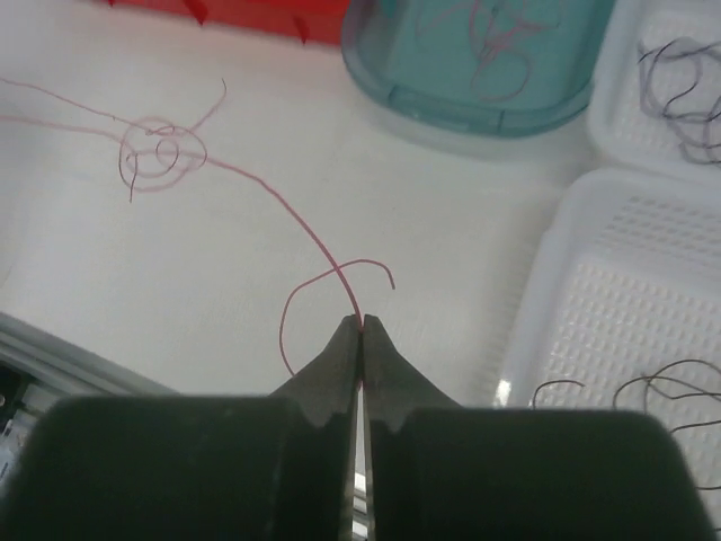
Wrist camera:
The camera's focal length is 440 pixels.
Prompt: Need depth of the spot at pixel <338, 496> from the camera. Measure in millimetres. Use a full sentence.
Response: Along the camera's viewing axis, the spot at pixel <338, 496> is 62 millimetres out.

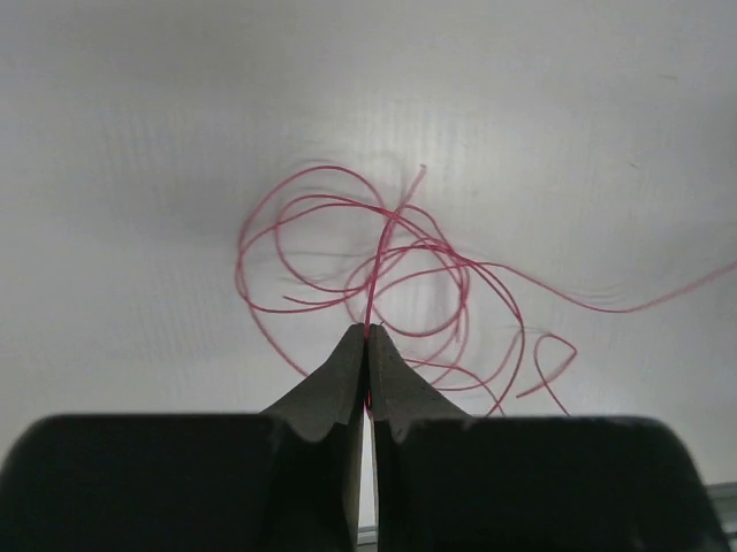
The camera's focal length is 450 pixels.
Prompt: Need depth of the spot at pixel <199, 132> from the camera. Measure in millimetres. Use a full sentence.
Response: Along the camera's viewing axis, the spot at pixel <199, 132> is 196 millimetres out.

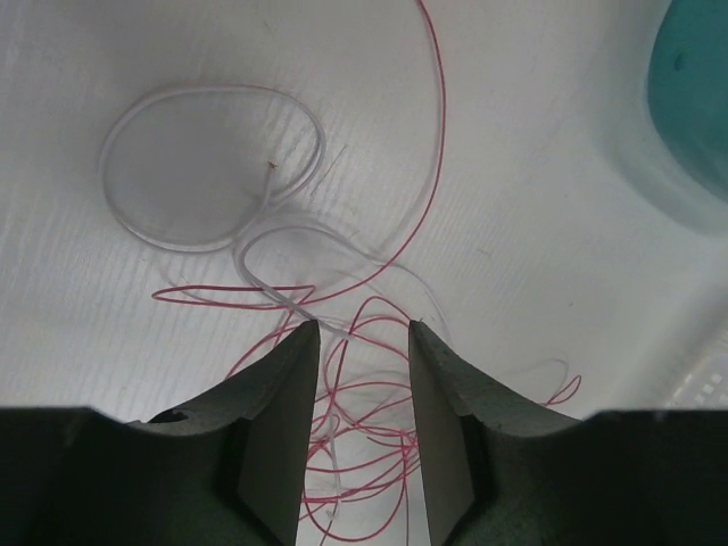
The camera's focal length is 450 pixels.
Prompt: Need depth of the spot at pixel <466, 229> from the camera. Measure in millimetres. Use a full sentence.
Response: Along the camera's viewing axis, the spot at pixel <466, 229> is 222 millimetres out.

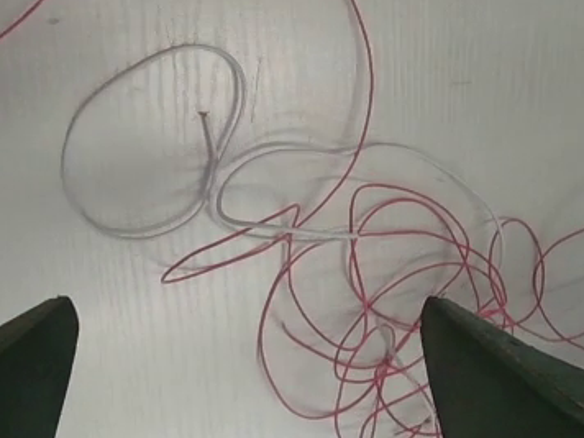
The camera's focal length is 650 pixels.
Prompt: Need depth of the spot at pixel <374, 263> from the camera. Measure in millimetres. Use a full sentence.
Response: Along the camera's viewing axis, the spot at pixel <374, 263> is 298 millimetres out.

